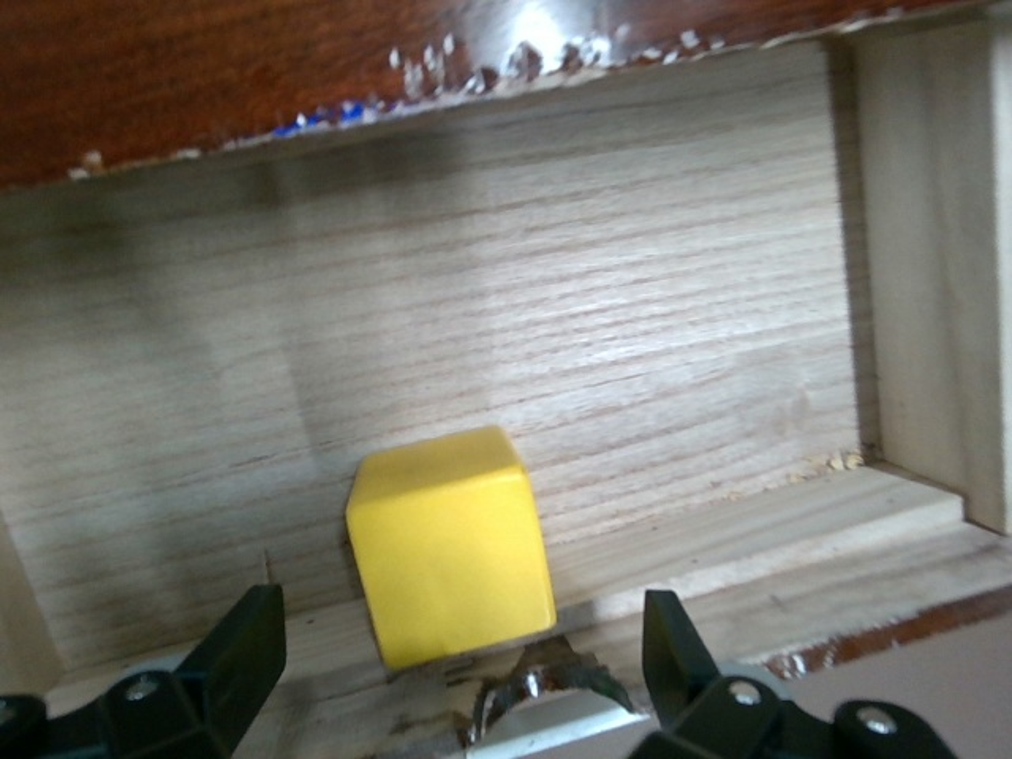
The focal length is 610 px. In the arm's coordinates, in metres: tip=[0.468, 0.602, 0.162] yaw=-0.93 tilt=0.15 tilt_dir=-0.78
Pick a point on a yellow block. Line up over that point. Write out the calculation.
Yellow block: pixel (445, 528)
Spot straight below the gripper: (467, 591)
Gap right in the picture ≈ -0.006 m
Gap up in the picture ≈ 0.019 m
Picture right, in the arm's axes = (cos(yaw), sin(yaw)) = (cos(-0.93), sin(-0.93)) = (0.598, -0.802)
Picture up, in the arm's axes = (-sin(yaw), cos(yaw)) = (0.802, 0.598)
Move = gap right * picture right + gap up * picture up = -0.006 * (0.598, -0.802) + 0.019 * (0.802, 0.598) = (0.012, 0.016) m
Goal = tip + move = (0.468, 0.602) + (0.012, 0.016) = (0.480, 0.618) m
Length of the move = sqrt(0.012^2 + 0.016^2) = 0.02000 m
Already lined up (within 0.02 m)? 0.02000 >= 0.02, so no
